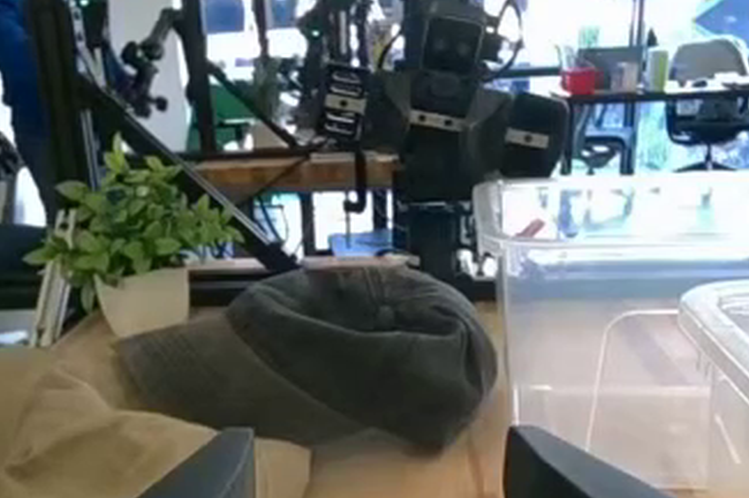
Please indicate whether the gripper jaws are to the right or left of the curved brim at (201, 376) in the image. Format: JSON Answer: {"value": "right"}
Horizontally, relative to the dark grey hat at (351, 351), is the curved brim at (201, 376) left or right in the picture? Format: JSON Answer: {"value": "left"}
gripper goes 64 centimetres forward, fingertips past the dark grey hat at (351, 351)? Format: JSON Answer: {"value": true}
